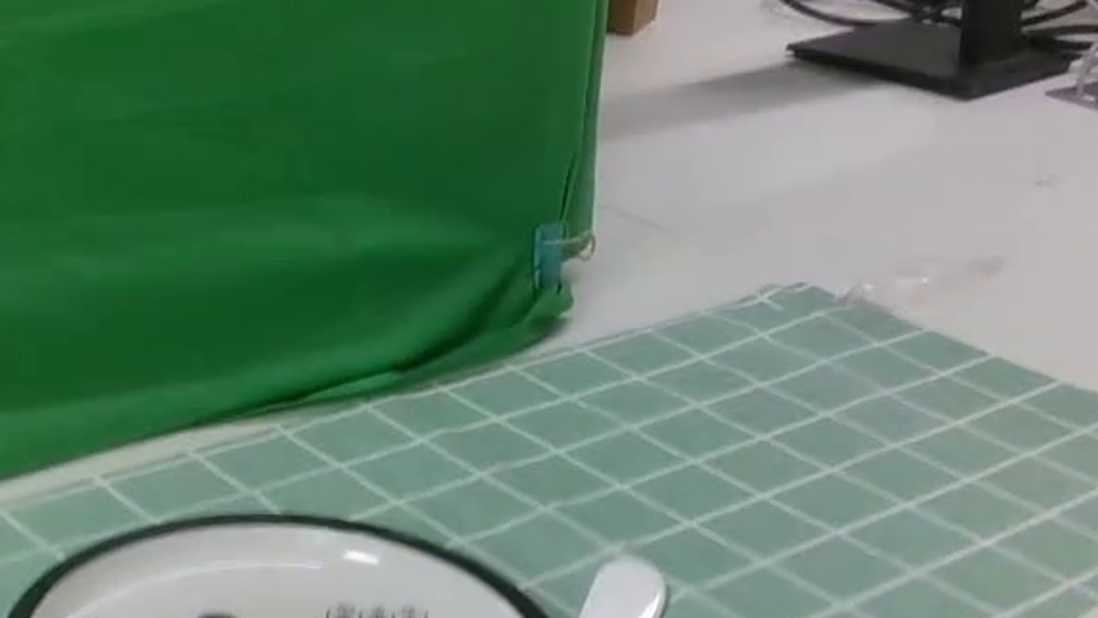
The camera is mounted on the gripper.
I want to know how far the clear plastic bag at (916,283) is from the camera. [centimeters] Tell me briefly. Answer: About 100.1 centimeters.
